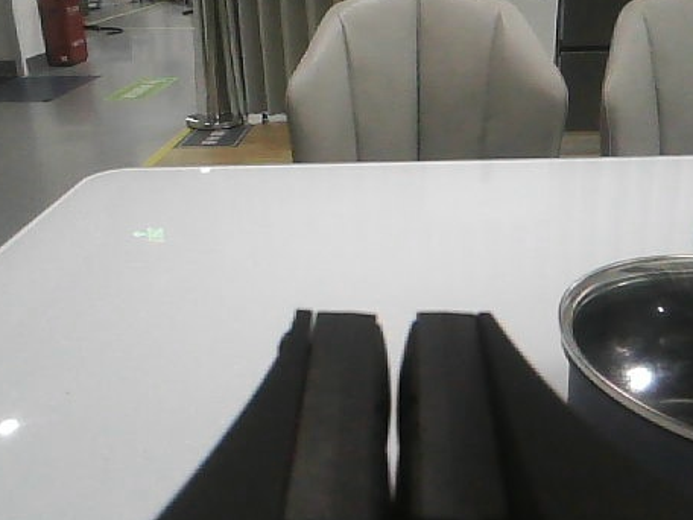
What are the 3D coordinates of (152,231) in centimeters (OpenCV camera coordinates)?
(-18.3, -2.8, 72.3)

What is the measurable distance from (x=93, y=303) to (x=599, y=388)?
0.412 meters

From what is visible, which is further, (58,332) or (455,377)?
(58,332)

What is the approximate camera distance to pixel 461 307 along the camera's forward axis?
0.564 meters

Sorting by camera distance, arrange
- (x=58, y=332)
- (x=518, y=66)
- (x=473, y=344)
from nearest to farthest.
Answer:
1. (x=473, y=344)
2. (x=58, y=332)
3. (x=518, y=66)

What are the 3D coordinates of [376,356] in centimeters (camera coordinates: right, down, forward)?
(0.4, 1.3, 10.2)

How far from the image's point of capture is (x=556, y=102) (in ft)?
3.971

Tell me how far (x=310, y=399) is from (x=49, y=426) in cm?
40.9

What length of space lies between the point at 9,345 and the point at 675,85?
1.134 m

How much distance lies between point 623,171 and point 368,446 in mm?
818

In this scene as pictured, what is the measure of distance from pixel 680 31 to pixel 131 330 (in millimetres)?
1106

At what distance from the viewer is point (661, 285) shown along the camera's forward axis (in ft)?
1.340

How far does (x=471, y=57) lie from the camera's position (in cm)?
129.3

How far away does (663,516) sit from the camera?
2.80 inches

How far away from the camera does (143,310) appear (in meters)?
0.582

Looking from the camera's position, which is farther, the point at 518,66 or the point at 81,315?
the point at 518,66

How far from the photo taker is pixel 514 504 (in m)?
0.079

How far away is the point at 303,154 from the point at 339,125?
0.277 feet

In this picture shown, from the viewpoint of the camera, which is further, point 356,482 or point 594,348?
point 594,348

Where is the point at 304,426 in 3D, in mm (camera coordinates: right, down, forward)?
(-5, 19, 90)

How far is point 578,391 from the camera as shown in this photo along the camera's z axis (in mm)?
334

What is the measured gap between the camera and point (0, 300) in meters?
0.602

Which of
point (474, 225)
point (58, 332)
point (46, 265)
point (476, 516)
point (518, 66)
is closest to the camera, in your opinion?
point (476, 516)
